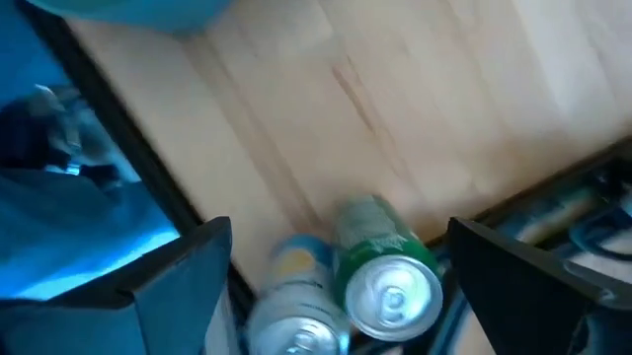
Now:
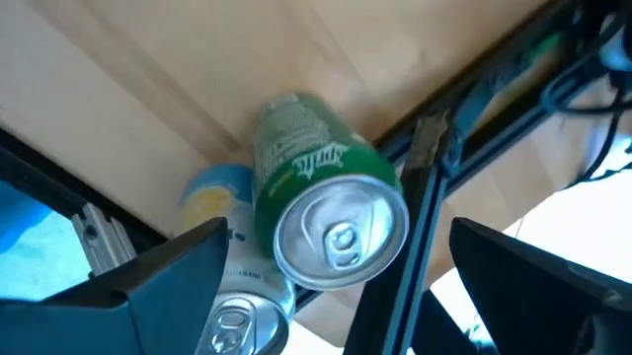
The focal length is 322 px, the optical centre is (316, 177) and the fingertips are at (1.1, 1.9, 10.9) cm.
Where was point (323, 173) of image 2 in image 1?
[389, 252]
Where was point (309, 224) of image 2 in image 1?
[374, 284]
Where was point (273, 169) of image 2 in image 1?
[356, 242]
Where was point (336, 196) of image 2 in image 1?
[394, 269]
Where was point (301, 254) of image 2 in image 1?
[363, 305]
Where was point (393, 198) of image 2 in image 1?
[433, 279]
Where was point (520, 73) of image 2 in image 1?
[554, 212]
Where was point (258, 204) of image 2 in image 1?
[340, 264]
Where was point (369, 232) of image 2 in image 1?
[413, 299]
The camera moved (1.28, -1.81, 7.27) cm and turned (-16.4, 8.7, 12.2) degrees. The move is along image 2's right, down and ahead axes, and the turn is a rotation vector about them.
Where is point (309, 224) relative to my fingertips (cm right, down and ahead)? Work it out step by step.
Same point in image 1: (374, 284)
Lens distortion: small
Without the rotation = (374, 284) rotated by (16.4, -8.7, -12.2) degrees = (333, 179)
Parallax in y = 179 - 224 = -45 px
Pixels from centre = 179 - 177 = 2 px
Depth = (focal length * move down - pixels from centre * move ahead) / parallax = (322 * (-1.81) - 2 * 7.27) / (-45) = (-582.82 - 14.54) / (-45) = -597.36 / (-45) = 13.3 cm
Right of the camera = (x - centre x) * depth / focal length = (309 - 316) * 13.3 / 322 = -0.3 cm
Down from the camera = (y - centre y) * depth / focal length = (224 - 177) * 13.3 / 322 = 1.9 cm
From the fingertips = (right, down, depth) - fingertips = (-0.3, 1.9, 13.3) - (1.1, 1.9, 10.9) = (-1.4, 0.0, 2.4) cm
Would the fingertips close on that exact spot? no
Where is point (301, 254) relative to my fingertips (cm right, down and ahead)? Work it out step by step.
Same point in image 1: (363, 305)
Lens distortion: small
Without the rotation = (363, 305) rotated by (16.4, -8.7, -12.2) degrees = (327, 200)
Parallax in y = 200 - 254 = -54 px
Pixels from centre = 200 - 177 = 23 px
Depth = (focal length * move down - pixels from centre * move ahead) / parallax = (322 * (-1.81) - 23 * 7.27) / (-54) = (-582.82 - 167.21) / (-54) = -750.03 / (-54) = 13.9 cm
Right of the camera = (x - centre x) * depth / focal length = (301 - 316) * 13.9 / 322 = -0.6 cm
Down from the camera = (y - centre y) * depth / focal length = (254 - 177) * 13.9 / 322 = 3.3 cm
From the fingertips = (right, down, depth) - fingertips = (-0.6, 3.3, 13.9) - (1.1, 1.9, 10.9) = (-1.7, 1.4, 3.0) cm
Would the fingertips close on that exact spot? no
